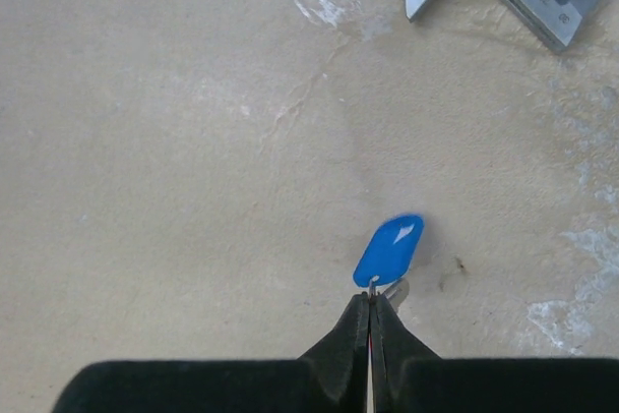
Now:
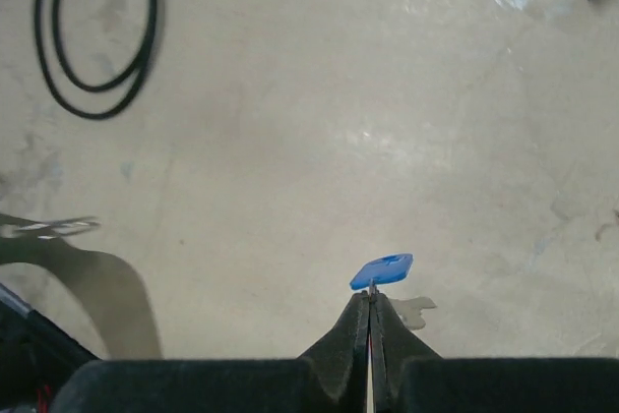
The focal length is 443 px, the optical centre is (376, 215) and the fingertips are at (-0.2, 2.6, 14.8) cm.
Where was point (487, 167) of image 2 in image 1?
[314, 217]
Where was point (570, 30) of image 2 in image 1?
[393, 54]
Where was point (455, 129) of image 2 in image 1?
[271, 174]
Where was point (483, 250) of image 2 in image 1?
[322, 312]
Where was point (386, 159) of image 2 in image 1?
[188, 213]
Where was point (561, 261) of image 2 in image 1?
[407, 315]
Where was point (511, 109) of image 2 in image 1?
[335, 148]
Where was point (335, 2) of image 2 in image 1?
[82, 0]
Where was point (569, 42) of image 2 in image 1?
[393, 68]
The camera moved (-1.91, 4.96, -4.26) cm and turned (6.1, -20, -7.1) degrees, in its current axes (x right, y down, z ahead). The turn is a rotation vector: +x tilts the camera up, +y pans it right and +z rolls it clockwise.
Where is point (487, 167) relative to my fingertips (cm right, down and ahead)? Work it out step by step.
In image 1: (314, 217)
Lens distortion: small
Without the rotation = (314, 217) rotated by (-6.1, 20, 7.1) degrees = (467, 267)
Disparity in y = 267 - 167 = 100 px
Pixels from centre = 267 - 215 = 52 px
Depth = (focal length * move down - pixels from centre * move ahead) / disparity = (443 * 4.96 - 52 * (-4.26)) / 100 = (2197.28 - (-221.52)) / 100 = 2418.8 / 100 = 24.2 cm
Right of the camera = (x - centre x) * depth / focal length = (487 - 376) * 24.2 / 443 = 6.1 cm
Down from the camera = (y - centre y) * depth / focal length = (167 - 215) * 24.2 / 443 = -2.6 cm
Offset = (right, down, depth) - fingertips = (6.1, -2.6, 24.2) - (-0.2, 2.6, 14.8) = (6.3, -5.2, 9.4) cm
Between the fingers? no
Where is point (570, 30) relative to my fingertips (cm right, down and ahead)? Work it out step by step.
In image 1: (393, 54)
Lens distortion: small
Without the rotation = (393, 54) rotated by (-6.1, 20, 7.1) degrees = (572, 108)
Disparity in y = 108 - 30 = 78 px
Pixels from centre = 108 - 215 = -107 px
Depth = (focal length * move down - pixels from centre * move ahead) / disparity = (443 * 4.96 - (-107) * (-4.26)) / 78 = (2197.28 - 455.82) / 78 = 1741.46 / 78 = 22.3 cm
Right of the camera: about 9.9 cm
Down from the camera: about -9.4 cm
Offset = (right, down, depth) - fingertips = (9.9, -9.4, 22.3) - (-0.2, 2.6, 14.8) = (10.1, -12.0, 7.5) cm
Between the fingers? no
